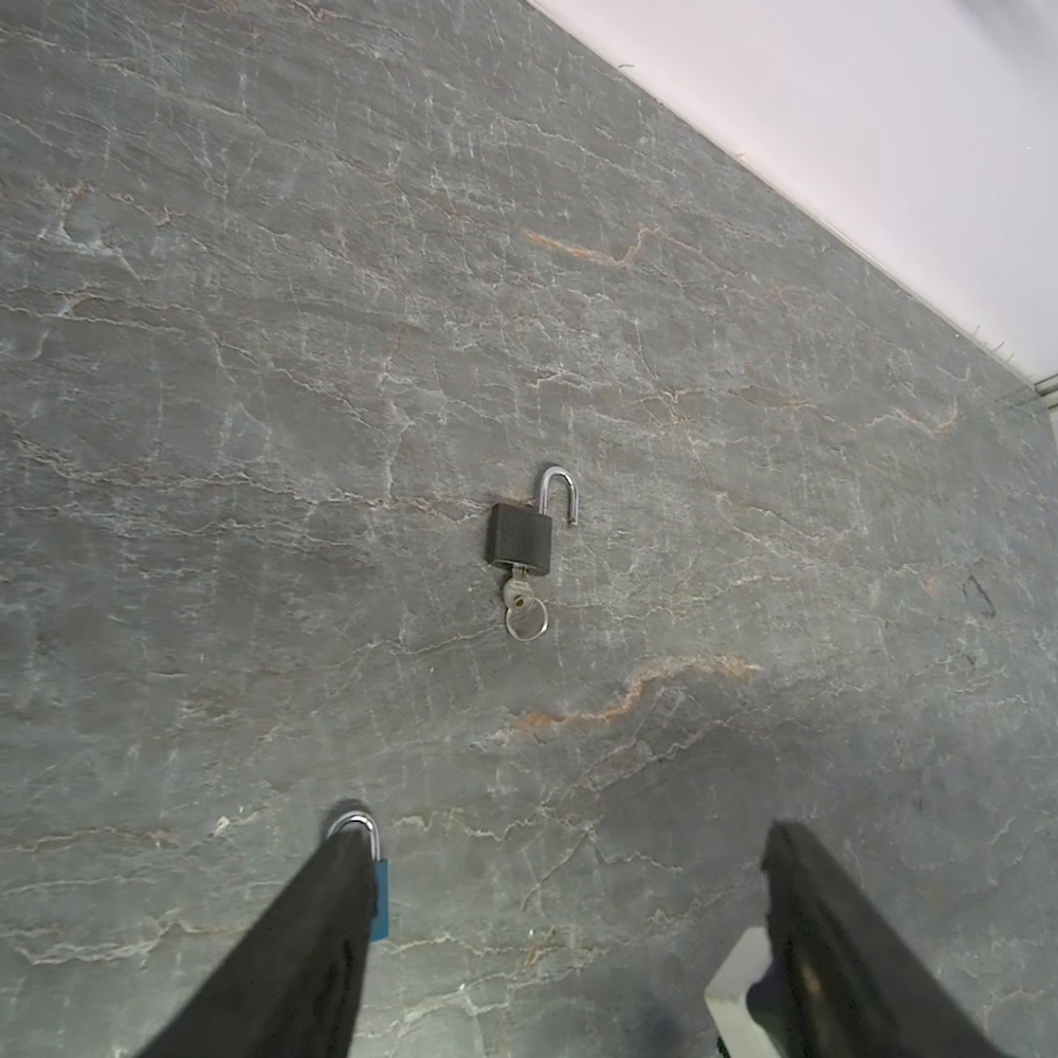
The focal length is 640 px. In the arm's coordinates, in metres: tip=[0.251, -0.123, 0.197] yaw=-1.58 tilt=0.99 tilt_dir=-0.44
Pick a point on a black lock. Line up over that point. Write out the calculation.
Black lock: pixel (517, 526)
Going straight down, the gripper lands at: (281, 826)
Offset right in the image ≈ 0.088 m
Offset up in the image ≈ 0.123 m
Image right, in the arm's axes = (cos(yaw), sin(yaw)) = (cos(-1.58), sin(-1.58)) = (-0.009, -1.000)
Image up, in the arm's axes = (-sin(yaw), cos(yaw)) = (1.000, -0.009)
Move = offset right × image right + offset up × image up = 0.088 × (-0.009, -1.000) + 0.123 × (1.000, -0.009) = (0.122, -0.089) m
Target = tip + move = (0.251, -0.123) + (0.122, -0.089) = (0.373, -0.212) m
Distance to move = √(0.122² + (-0.089)²) = 0.151 m
Already lined up (within 0.02 m)? 0.151 ≥ 0.02, so no
